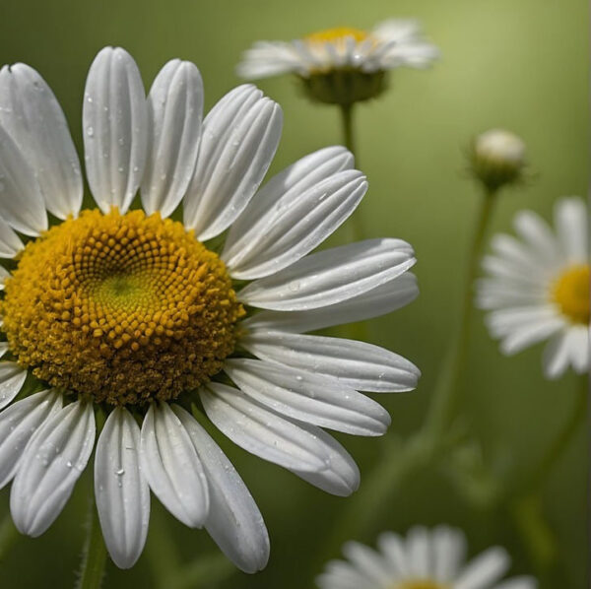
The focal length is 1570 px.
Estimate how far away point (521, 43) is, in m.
0.275
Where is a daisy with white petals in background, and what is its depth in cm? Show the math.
Pixel: (343, 66)
Opposite edges: (240, 76), (437, 56)
Apparent size = sqrt((437 - 240)**2 + (76 - 56)**2) = 198 px
True size ~ 2.7 cm
Depth = focal length * true size / apparent size = 1570 * 2.7 / 198 = 21.4 cm
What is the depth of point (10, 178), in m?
0.175
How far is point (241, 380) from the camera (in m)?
0.173
